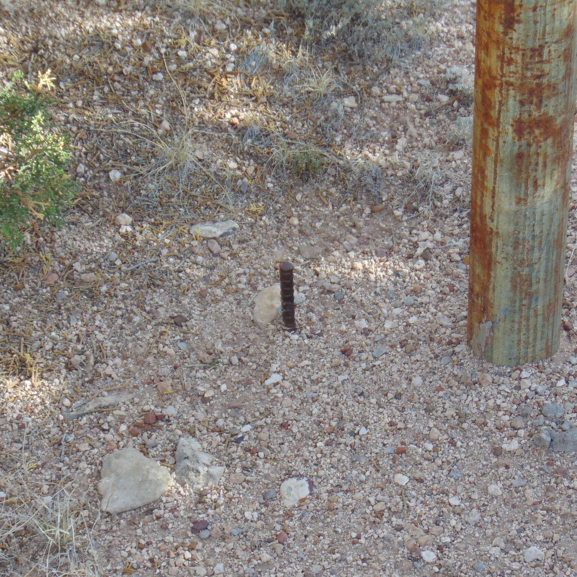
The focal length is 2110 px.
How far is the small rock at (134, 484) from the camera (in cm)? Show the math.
Edge pixels: (98, 482), (171, 482)
Physical size ≈ 8.0 cm
Apparent size = 171 - 98 = 73 px
Depth = focal length * physical size / apparent size = 2110 * 8.0 / 73 = 231.2 cm
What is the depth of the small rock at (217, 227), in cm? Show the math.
Edge pixels: (190, 231), (239, 227)
Physical size ≈ 6.3 cm
Apparent size = sqrt((239 - 190)^2 + (231 - 227)^2) = 49 px
Depth = focal length * physical size / apparent size = 2110 * 6.3 / 49 = 271.3 cm
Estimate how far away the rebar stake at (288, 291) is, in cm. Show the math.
Edge pixels: (286, 260), (289, 330)
Physical size ≈ 8.4 cm
Apparent size = sqrt((289 - 286)^2 + (330 - 260)^2) = 70 px
Depth = focal length * physical size / apparent size = 2110 * 8.4 / 70 = 253.2 cm
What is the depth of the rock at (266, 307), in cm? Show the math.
Edge pixels: (267, 287), (267, 325)
Physical size ≈ 4.6 cm
Apparent size = 325 - 287 = 38 px
Depth = focal length * physical size / apparent size = 2110 * 4.6 / 38 = 255.4 cm
